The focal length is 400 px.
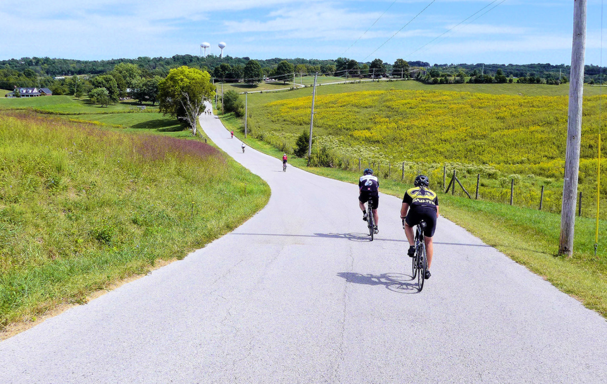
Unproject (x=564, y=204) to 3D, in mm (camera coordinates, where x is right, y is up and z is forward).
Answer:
(6737, -318, 10359)

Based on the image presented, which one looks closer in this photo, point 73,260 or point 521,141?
point 73,260

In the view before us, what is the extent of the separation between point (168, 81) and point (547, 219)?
2514 inches

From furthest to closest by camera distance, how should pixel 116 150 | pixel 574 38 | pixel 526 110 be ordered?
1. pixel 526 110
2. pixel 116 150
3. pixel 574 38

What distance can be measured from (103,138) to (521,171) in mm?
33408

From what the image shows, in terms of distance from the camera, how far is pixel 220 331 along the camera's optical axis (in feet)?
14.9

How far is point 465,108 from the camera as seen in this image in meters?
64.0

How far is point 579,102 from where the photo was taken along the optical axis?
32.9 feet

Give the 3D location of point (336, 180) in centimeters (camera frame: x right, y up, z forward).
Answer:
(242, 85, 2928)

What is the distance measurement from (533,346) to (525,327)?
58cm

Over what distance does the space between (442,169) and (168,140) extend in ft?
84.3

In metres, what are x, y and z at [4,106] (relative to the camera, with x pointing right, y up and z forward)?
(-50.08, 14.33, 67.25)

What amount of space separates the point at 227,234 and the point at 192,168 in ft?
22.1

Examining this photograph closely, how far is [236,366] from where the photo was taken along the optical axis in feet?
12.6

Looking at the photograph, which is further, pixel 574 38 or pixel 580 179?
pixel 580 179

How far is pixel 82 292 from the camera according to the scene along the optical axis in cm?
547

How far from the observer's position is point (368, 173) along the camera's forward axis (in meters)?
11.2

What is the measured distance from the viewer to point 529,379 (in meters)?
3.78

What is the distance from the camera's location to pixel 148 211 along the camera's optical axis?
10258mm

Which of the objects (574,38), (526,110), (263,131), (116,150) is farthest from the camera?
(263,131)

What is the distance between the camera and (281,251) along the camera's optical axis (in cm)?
882

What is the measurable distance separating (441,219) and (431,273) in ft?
24.6

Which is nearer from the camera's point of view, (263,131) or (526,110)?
(526,110)
